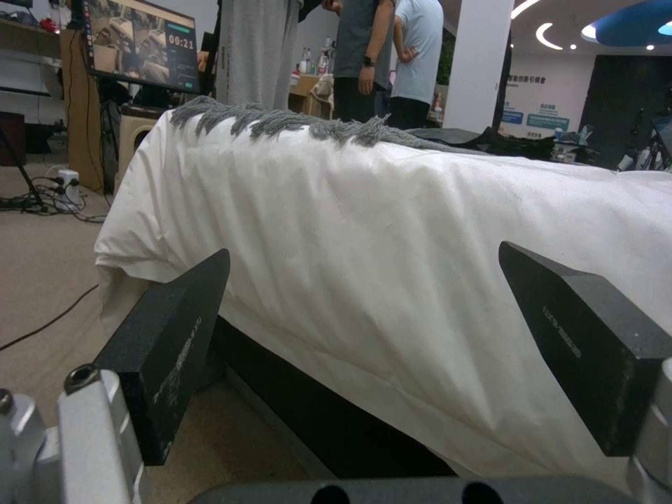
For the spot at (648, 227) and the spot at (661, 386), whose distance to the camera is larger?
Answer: the spot at (648, 227)
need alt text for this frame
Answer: A gripper's two dark jaws face the side of a bed-like surface draped in white, with people standing behind it in a cluttered room.
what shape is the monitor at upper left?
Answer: It's a flat rectangle, wider than it is tall.
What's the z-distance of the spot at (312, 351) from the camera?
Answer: about 38.9 cm
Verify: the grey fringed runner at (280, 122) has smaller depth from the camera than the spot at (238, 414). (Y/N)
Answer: Y
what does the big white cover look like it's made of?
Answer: It looks like soft woven fabric, like a quilt or duvet.
